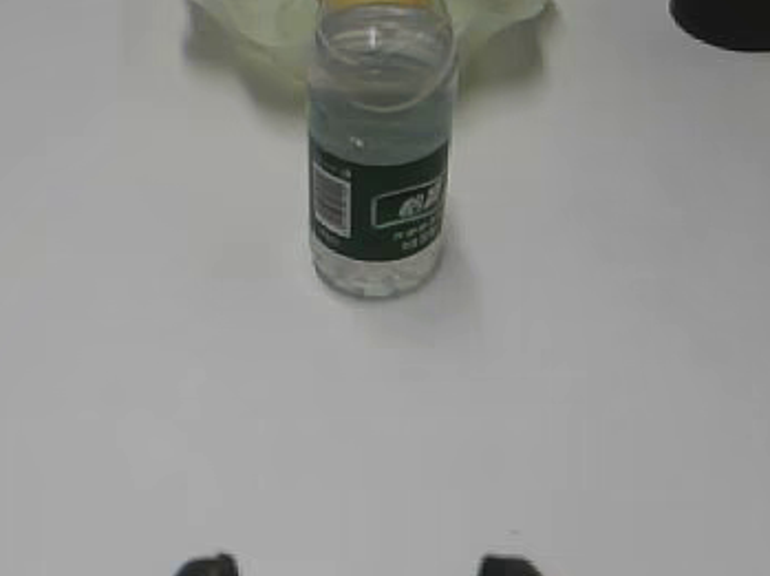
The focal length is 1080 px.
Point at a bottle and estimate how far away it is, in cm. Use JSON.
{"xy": [385, 47], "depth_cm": 38.9}
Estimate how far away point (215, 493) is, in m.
0.407
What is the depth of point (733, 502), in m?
0.404
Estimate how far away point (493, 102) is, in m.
0.567
